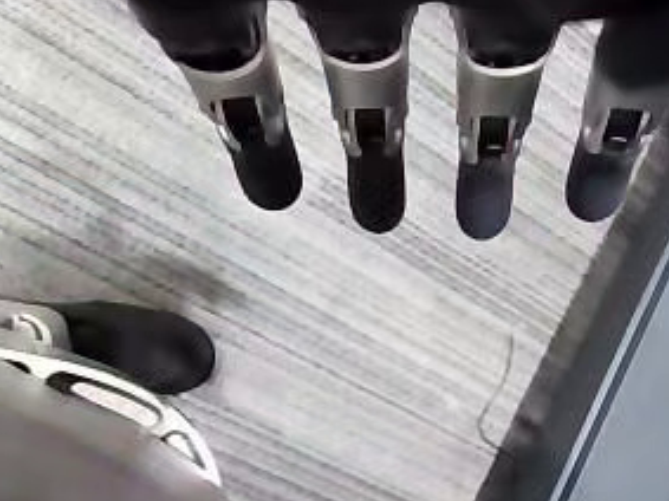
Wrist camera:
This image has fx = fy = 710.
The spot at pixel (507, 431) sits 65.3 cm from the camera.
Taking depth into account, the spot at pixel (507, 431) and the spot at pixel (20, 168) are 44.6 cm apart.
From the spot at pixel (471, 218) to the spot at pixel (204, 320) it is 44.9 cm.
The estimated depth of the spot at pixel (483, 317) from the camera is 66.0 cm.
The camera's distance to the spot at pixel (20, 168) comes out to 59.0 cm.
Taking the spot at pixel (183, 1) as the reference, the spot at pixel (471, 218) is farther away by 8.4 cm.
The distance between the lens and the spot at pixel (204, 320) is 60.6 cm.
